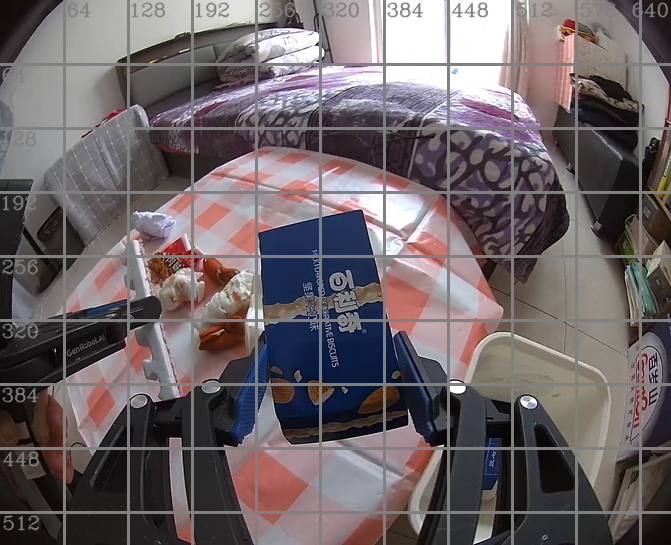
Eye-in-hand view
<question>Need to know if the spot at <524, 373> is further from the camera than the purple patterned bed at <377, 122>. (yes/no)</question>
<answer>no</answer>
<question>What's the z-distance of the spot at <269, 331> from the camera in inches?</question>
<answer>~4.3 in</answer>
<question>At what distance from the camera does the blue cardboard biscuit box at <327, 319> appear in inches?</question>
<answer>~4.2 in</answer>
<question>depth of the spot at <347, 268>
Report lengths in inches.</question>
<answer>~4.5 in</answer>
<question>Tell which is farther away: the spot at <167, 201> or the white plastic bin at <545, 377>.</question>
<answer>the spot at <167, 201></answer>
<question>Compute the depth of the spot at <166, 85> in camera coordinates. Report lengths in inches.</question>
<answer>~43.5 in</answer>
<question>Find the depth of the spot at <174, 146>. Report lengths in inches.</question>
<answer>~36.3 in</answer>
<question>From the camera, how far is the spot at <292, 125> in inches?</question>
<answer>~21.9 in</answer>
